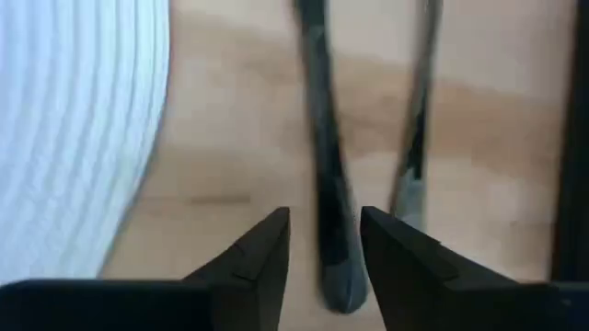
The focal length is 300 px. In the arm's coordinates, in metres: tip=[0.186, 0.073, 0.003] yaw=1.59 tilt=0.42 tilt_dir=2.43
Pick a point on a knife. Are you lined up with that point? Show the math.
Knife: at (324, 188)
Where the gripper would land: (309, 209)
Offset right in the image ≈ 0.007 m
Offset up in the image ≈ 0.009 m
Image right, in the arm's axes = (cos(yaw), sin(yaw)) = (cos(1.59), sin(1.59)) = (-0.019, 1.000)
Image up, in the arm's axes = (-sin(yaw), cos(yaw)) = (-1.000, -0.019)
Move = offset right × image right + offset up × image up = 0.007 × (-0.019, 1.000) + 0.009 × (-1.000, -0.019) = (-0.009, 0.007) m
Target = tip + move = (0.186, 0.073) + (-0.009, 0.007) = (0.177, 0.080) m
Distance to move = √((-0.009)² + 0.007²) = 0.011 m
Lined up (within 0.02 m)? 0.011 < 0.02, so yes
